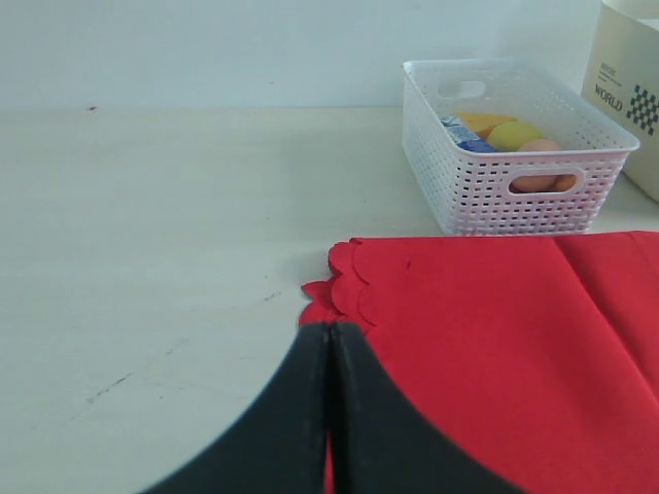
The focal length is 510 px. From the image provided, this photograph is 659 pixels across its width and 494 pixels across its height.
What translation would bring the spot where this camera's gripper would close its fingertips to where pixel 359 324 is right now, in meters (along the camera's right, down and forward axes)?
(0.020, 0.037, 0.226)

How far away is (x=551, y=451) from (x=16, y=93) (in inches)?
26.84

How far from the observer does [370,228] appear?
0.446 meters

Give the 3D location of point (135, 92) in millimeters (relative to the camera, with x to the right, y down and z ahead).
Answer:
(-241, -166, 641)

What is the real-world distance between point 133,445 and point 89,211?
0.250m

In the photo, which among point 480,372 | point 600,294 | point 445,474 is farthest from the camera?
point 600,294

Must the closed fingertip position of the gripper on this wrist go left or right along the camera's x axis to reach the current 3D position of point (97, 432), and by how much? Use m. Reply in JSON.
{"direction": "left", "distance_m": 0.131}

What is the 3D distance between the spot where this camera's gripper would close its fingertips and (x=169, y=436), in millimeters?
208

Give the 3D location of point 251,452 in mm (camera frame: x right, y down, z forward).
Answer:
(-10, 30, 67)

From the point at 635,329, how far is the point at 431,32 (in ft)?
1.357

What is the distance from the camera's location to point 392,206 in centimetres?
47.5

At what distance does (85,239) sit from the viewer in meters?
0.431

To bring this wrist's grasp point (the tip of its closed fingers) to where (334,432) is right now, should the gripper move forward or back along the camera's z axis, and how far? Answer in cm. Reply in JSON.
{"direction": "back", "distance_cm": 2.0}

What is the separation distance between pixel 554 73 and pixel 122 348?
0.599 meters

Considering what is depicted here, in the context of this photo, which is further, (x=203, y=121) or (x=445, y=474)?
(x=203, y=121)

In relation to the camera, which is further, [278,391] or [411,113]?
[411,113]

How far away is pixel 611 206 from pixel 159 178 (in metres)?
0.437

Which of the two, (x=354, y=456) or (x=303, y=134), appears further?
(x=303, y=134)

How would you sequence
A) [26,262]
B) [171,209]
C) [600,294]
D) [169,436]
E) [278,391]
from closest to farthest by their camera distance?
[278,391], [169,436], [600,294], [26,262], [171,209]

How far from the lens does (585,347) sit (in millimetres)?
331

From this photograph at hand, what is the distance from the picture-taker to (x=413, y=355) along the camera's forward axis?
326mm

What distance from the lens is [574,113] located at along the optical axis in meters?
0.468

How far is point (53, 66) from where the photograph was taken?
61.8 cm

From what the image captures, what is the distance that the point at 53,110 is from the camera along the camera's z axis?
64.5cm

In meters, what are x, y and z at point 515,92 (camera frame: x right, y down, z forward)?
(0.206, -0.145, 0.560)

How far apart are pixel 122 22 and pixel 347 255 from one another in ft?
1.350

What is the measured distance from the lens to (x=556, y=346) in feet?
1.094
